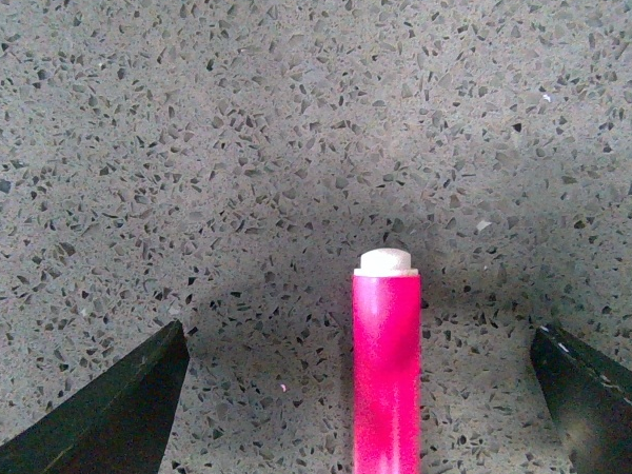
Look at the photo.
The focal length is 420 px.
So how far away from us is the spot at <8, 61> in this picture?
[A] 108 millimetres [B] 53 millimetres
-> [A]
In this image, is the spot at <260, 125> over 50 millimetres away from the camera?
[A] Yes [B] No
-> [A]
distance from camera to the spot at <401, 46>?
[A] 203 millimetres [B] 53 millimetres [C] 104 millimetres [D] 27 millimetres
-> [C]
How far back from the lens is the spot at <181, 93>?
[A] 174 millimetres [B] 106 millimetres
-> [B]
